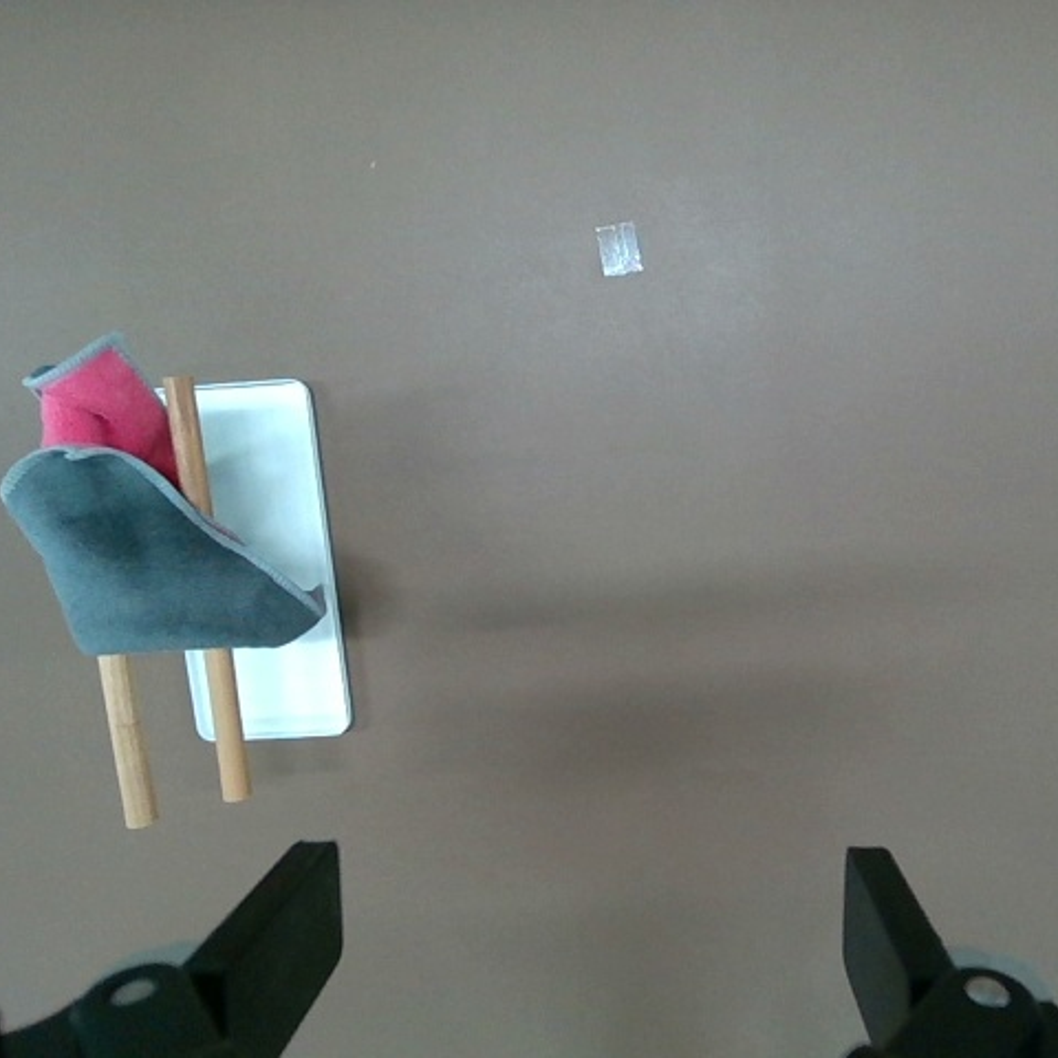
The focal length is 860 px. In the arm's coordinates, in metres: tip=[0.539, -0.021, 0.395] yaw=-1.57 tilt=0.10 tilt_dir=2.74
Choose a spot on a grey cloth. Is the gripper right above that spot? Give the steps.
Grey cloth: at (146, 574)
Spot straight below the gripper: (659, 519)
Gap right in the image ~ -0.257 m
Gap up in the image ~ 0.000 m
Image right, in the arm's axes = (cos(yaw), sin(yaw)) = (cos(-1.57), sin(-1.57)) = (0.001, -1.000)
Image up, in the arm's axes = (-sin(yaw), cos(yaw)) = (1.000, 0.001)
Move = gap right * image right + gap up * image up = -0.257 * (0.001, -1.000) + 0.000 * (1.000, 0.001) = (0.000, 0.257) m
Target = tip + move = (0.539, -0.021) + (0.000, 0.257) = (0.539, 0.236) m
Distance to move = sqrt(0.000**2 + 0.257**2) = 0.257 m
Lined up (within 0.02 m)? 0.257 >= 0.02, so no
